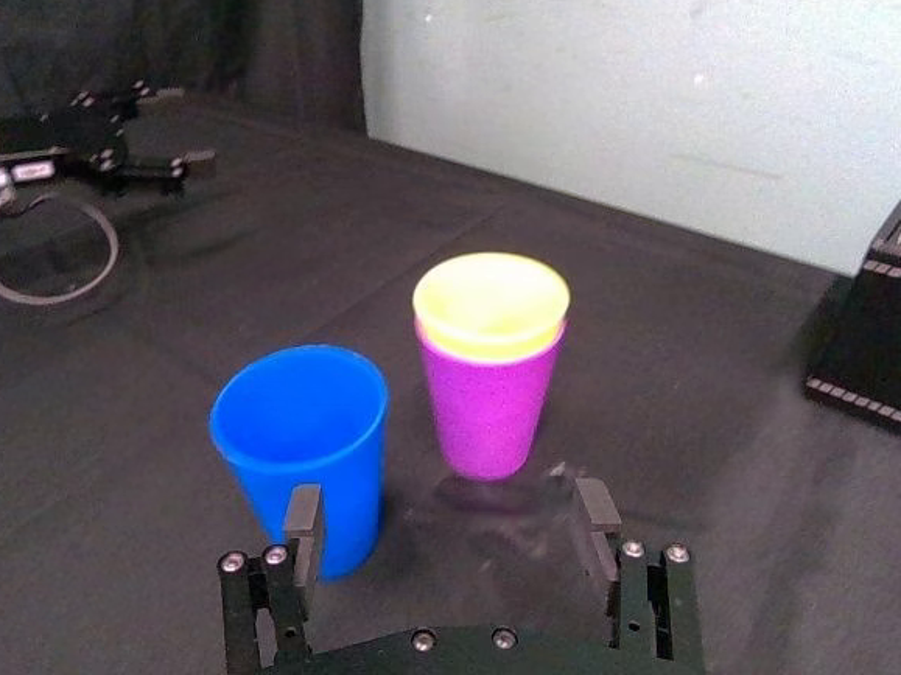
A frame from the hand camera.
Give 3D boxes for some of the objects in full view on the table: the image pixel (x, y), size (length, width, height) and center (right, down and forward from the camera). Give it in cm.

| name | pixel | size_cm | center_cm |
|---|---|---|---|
| purple plastic cup | [486, 414] | [5.8, 1.8, 7.7] | [1.6, 3.9, 27.3] |

